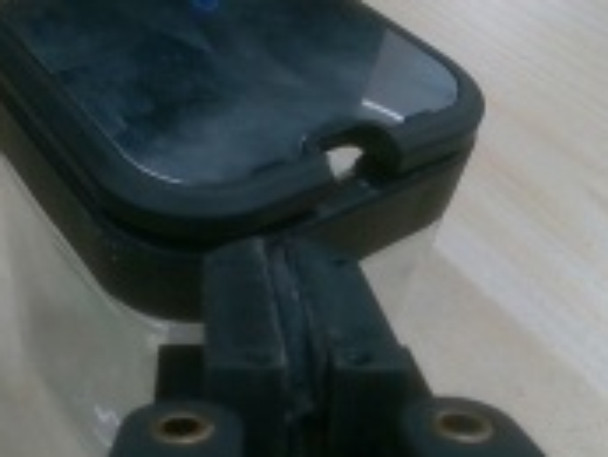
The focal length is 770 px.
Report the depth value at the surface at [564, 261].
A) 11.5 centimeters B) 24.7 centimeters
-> B
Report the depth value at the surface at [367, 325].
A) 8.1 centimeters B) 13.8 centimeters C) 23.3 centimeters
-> A
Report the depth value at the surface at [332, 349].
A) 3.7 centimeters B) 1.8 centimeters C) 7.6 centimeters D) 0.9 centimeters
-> C
